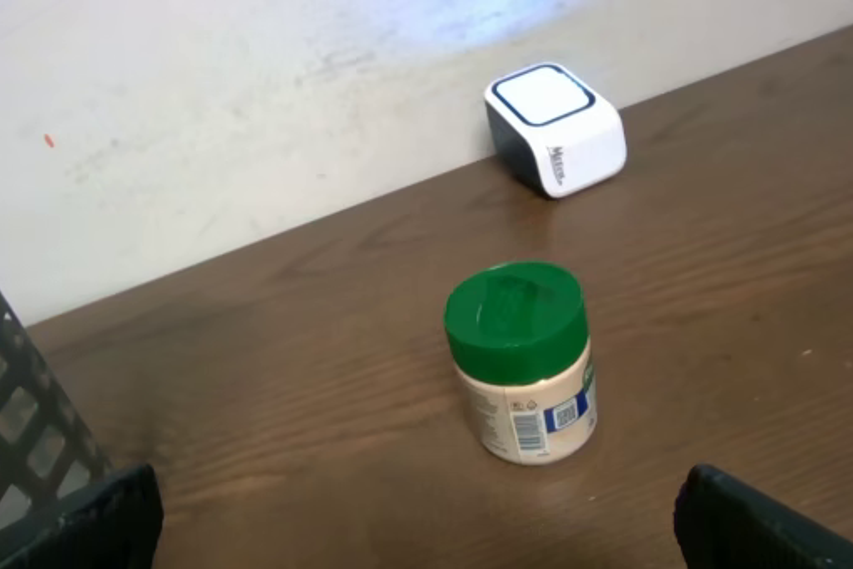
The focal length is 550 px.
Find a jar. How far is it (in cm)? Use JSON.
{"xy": [515, 317], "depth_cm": 24.8}
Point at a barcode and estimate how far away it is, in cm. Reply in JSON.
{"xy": [527, 420], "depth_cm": 25.6}
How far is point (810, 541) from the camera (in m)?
0.07
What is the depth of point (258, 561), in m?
0.28
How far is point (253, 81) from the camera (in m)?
0.52
